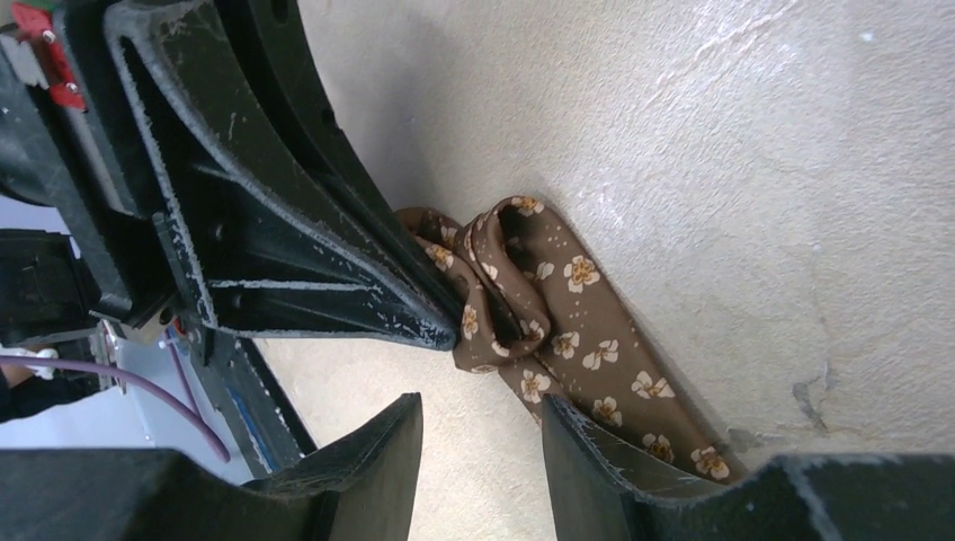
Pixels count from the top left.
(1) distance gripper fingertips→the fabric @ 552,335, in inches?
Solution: about 1.2 in
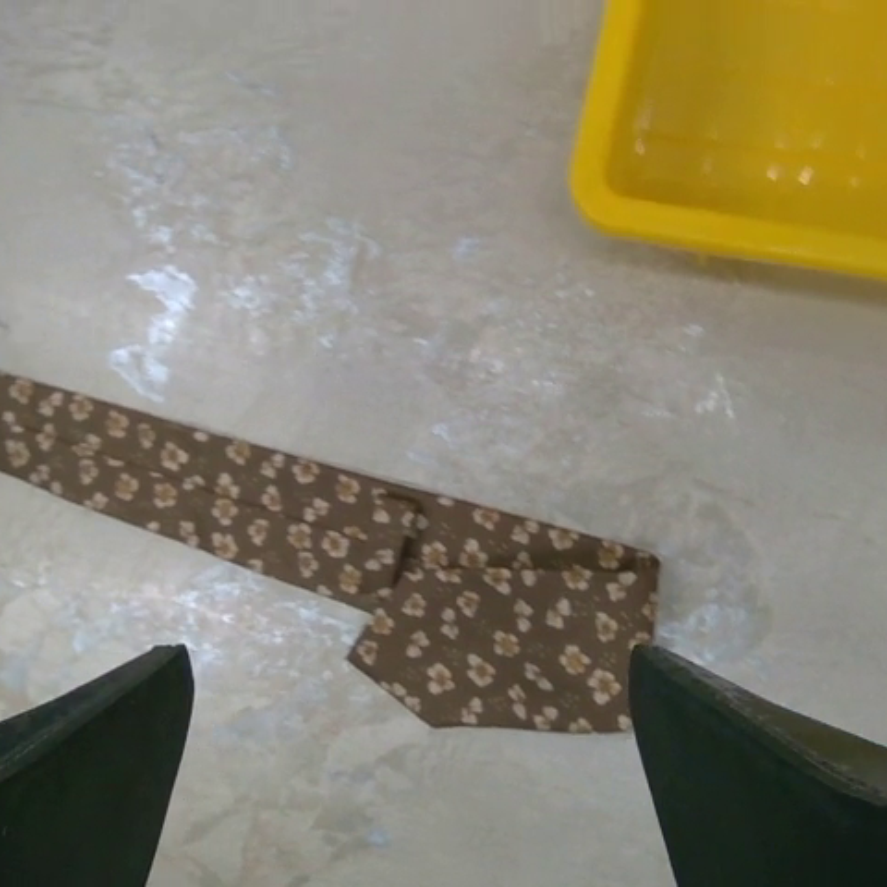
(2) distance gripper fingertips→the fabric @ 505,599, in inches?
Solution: about 7.2 in
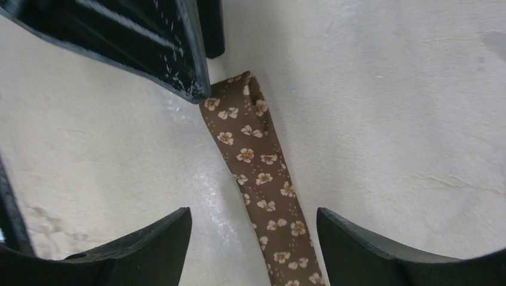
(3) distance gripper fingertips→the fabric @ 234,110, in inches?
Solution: about 2.3 in
